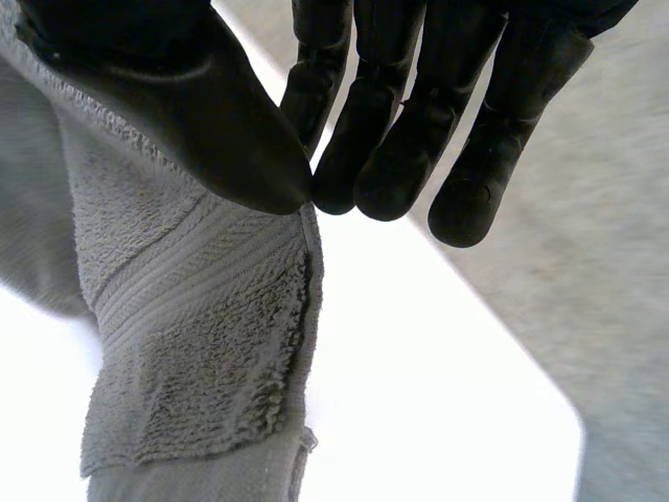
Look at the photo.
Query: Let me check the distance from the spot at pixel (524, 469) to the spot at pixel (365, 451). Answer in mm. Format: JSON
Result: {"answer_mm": 254}
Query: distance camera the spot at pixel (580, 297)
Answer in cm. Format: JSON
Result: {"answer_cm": 64}
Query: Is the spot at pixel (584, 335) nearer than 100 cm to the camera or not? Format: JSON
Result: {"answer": true}
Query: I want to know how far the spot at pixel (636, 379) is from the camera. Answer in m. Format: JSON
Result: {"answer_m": 0.62}
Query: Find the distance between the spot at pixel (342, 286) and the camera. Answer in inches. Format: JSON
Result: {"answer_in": 21}
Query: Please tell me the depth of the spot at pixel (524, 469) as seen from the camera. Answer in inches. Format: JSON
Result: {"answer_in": 20}
